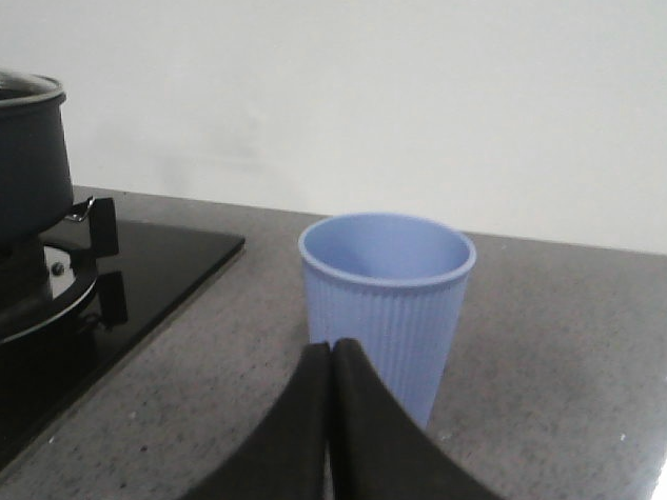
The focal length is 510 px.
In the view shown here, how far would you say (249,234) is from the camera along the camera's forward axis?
529 millimetres

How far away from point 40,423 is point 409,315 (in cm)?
20.3

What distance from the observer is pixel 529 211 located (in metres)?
0.536

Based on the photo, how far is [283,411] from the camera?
3.10 inches

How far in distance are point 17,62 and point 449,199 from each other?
51.7cm

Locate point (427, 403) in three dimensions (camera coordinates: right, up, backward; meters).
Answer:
(0.045, -0.074, -0.251)

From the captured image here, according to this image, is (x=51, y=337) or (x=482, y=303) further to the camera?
(x=482, y=303)

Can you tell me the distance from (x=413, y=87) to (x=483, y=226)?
0.164 m

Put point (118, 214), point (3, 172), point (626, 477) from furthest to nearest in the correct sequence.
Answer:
point (118, 214) → point (3, 172) → point (626, 477)

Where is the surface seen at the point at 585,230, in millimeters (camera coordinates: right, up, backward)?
(258, 21, -530)

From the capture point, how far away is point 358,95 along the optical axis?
53.1cm

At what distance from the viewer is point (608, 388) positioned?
321 millimetres

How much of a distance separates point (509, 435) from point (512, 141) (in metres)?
0.323

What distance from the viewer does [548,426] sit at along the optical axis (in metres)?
0.288

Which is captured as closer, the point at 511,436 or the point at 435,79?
the point at 511,436

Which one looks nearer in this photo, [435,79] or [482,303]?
[482,303]

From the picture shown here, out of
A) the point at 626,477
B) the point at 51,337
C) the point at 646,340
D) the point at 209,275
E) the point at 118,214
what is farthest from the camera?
the point at 118,214

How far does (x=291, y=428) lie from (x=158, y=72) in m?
0.571

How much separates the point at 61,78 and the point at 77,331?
37.7 cm

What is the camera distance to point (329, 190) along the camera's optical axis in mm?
576

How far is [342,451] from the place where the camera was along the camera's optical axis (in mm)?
77

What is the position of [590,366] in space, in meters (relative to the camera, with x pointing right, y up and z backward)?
(0.168, -0.077, -0.341)

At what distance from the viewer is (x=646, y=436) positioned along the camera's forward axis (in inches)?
11.20
